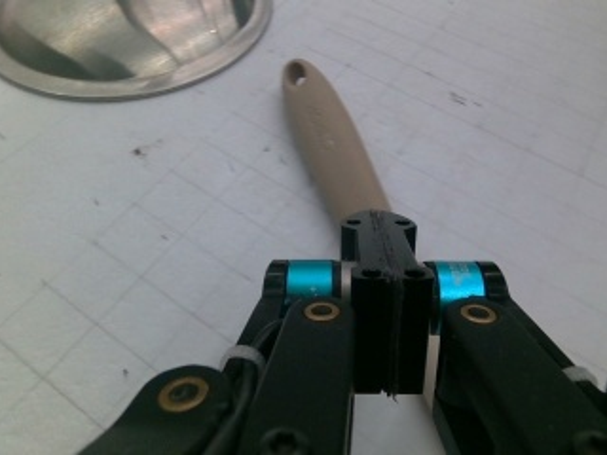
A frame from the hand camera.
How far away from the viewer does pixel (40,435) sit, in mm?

Approximately 122 millimeters.

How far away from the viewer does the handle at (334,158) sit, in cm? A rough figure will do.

It's 16 centimeters away.

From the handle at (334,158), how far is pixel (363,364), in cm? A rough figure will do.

That's roughly 10 centimeters.

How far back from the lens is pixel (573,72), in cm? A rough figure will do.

It's 21 centimeters away.

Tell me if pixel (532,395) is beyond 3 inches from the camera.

No

